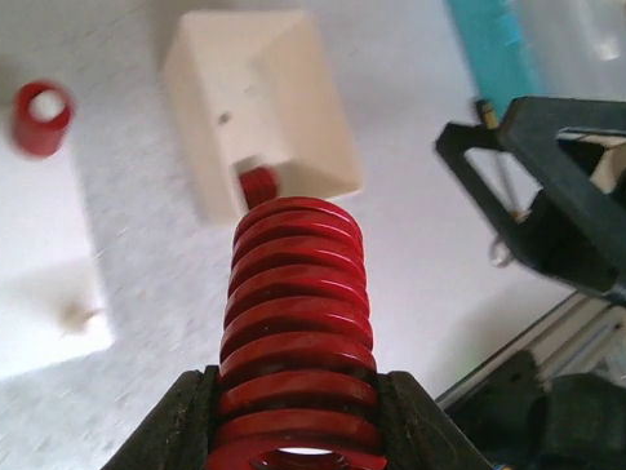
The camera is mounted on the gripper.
What's the straight distance from pixel (385, 275) over to pixel (554, 57)? Give it in meters. Just the number. Answer: 0.296
What's the distance from my viewpoint to pixel (605, 62)? Give it in meters. Just the number. Answer: 0.535
Okay, pixel (454, 38) versus pixel (385, 275): which one's closer to the camera? Answer: pixel (385, 275)
What distance separates pixel (180, 242) from the camera? Give it in meters. Just the number. Answer: 0.367
Which is farther from the spot the photo was taken from, pixel (554, 57) or pixel (18, 403)? Answer: pixel (554, 57)
Distance of pixel (454, 38) relative to pixel (18, 403)? Give it in meters. Just the number. Answer: 0.566
how far away is pixel (118, 137) from the camera in this shot
Give it in meters. Just the number. Answer: 0.353
How far is pixel (605, 62) located from pixel (118, 137)? Give it in meters. Just the number. Answer: 0.499
